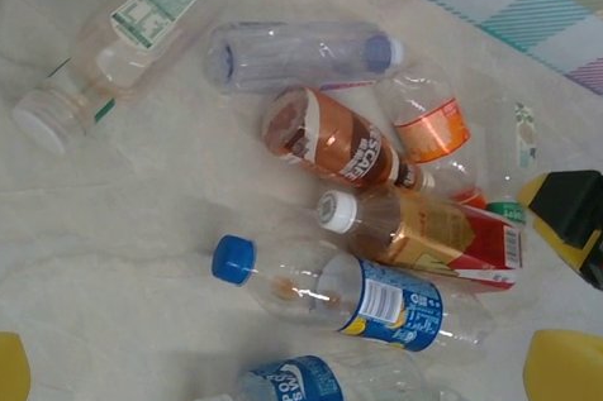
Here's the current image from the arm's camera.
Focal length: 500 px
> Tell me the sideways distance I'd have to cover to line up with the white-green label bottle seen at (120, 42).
It comes to 0.093 m to the left.
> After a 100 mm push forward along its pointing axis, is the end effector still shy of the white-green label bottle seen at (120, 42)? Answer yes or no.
yes
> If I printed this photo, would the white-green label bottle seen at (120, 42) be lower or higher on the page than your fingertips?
The white-green label bottle seen at (120, 42) is higher in the photo.
